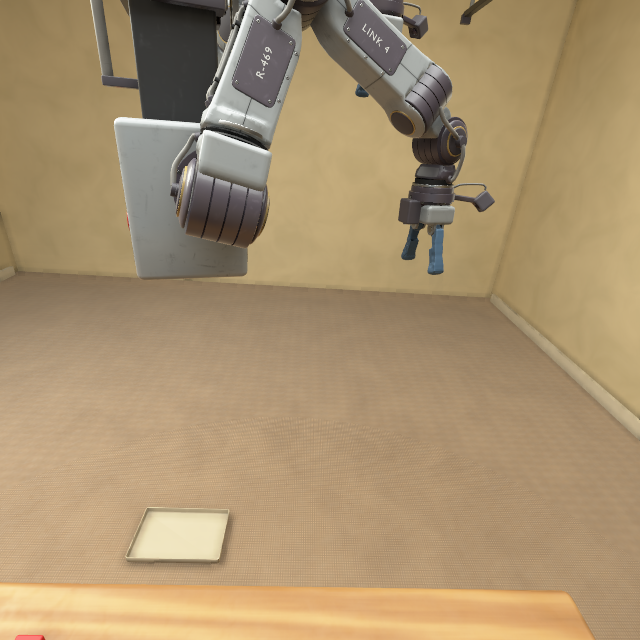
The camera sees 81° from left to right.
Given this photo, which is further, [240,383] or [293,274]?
[293,274]

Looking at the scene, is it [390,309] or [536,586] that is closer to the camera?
[536,586]

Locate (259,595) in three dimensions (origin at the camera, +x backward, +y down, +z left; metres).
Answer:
(-0.680, 0.501, 0.110)

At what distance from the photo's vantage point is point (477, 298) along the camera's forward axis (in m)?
4.247

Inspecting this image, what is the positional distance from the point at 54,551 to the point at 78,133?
11.477 ft

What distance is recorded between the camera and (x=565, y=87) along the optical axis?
3192mm

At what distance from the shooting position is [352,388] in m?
2.565

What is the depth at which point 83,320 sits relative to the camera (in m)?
3.153

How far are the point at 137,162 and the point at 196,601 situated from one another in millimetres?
724

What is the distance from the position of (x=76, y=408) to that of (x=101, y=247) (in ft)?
7.602

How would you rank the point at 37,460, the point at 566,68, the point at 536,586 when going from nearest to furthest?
1. the point at 536,586
2. the point at 37,460
3. the point at 566,68

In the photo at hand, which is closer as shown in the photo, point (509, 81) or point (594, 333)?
point (594, 333)

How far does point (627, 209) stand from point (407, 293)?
207.6 centimetres

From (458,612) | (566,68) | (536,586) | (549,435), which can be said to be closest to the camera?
(458,612)

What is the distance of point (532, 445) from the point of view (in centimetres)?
219.2

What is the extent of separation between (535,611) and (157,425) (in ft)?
6.398

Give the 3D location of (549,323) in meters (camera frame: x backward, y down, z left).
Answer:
(-3.240, 0.030, -1.986)

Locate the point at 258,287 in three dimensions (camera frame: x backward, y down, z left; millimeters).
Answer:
(-4083, -354, 671)

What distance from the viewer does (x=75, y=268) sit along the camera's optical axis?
13.202 feet

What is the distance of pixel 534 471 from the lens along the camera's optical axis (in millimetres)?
2015

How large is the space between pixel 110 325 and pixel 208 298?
0.922m

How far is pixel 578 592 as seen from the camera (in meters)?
1.474

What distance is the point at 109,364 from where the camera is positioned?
2.617 meters
